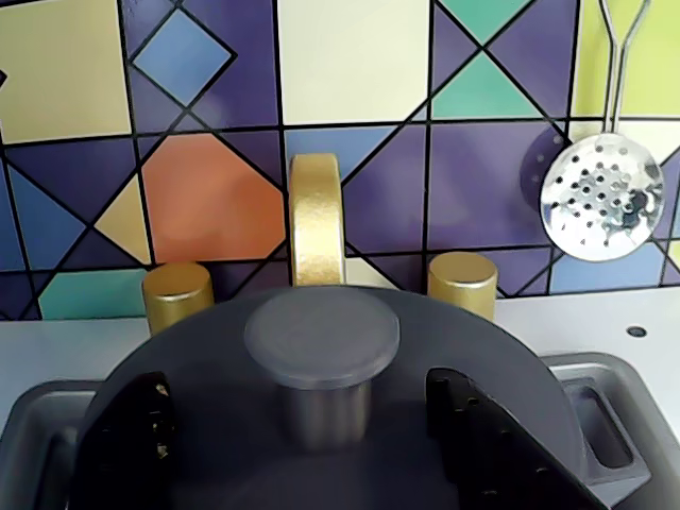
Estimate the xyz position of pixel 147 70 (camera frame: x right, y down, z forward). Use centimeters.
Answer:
(-8.3, -6.9, 26.1)

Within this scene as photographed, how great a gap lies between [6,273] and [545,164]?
0.243 meters

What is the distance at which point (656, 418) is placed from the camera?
0.251 meters

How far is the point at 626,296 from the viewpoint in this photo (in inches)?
12.79

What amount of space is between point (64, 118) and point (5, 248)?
7.0cm

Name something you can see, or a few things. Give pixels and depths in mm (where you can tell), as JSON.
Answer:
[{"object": "recessed sink", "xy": [600, 425]}, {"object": "gold faucet", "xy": [316, 217], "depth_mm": 217}, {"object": "lid", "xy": [319, 425]}, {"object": "slotted spoon", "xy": [601, 197], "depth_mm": 282}, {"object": "gold tap handle", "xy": [177, 299], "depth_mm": 268}]

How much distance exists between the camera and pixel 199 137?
276mm

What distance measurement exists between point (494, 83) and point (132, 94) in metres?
0.142

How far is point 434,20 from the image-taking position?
0.853 feet

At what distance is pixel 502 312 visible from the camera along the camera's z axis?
0.318m

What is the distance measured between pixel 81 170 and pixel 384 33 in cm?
13.4

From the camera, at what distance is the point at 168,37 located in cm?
25.6

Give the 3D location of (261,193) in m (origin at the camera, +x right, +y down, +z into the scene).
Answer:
(-0.043, -0.024, 0.288)

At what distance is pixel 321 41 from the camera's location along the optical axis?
0.852ft

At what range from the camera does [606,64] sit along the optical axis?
0.893ft
